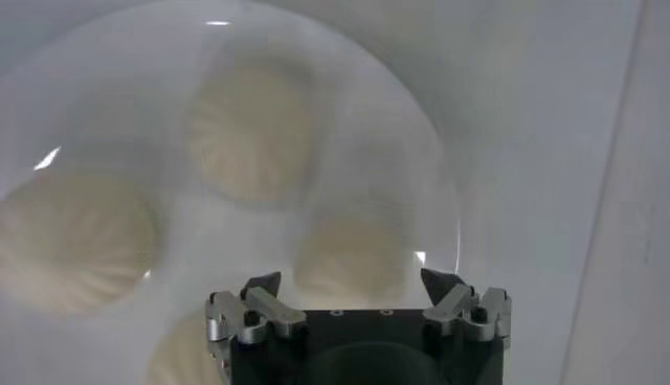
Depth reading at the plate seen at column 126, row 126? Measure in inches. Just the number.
8.2

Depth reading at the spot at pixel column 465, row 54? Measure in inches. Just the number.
10.5

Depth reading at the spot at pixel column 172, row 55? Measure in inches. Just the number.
8.0

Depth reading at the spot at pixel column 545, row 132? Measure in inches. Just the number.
11.5

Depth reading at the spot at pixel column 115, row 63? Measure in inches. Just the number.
7.7

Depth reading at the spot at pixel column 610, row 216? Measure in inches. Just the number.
12.3

